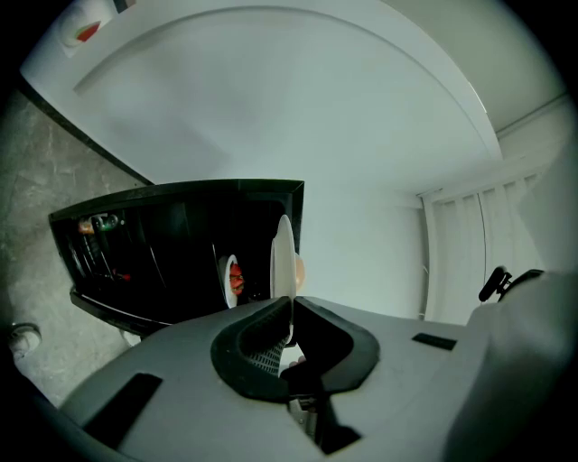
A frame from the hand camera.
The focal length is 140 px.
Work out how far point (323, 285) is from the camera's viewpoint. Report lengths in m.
1.021 m
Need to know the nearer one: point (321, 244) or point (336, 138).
point (336, 138)
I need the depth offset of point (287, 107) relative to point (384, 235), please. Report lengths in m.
-0.740 m
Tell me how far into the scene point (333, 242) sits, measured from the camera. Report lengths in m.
1.066 m
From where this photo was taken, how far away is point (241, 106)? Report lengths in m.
0.391 m
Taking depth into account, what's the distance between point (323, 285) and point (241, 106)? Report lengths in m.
1.187 m
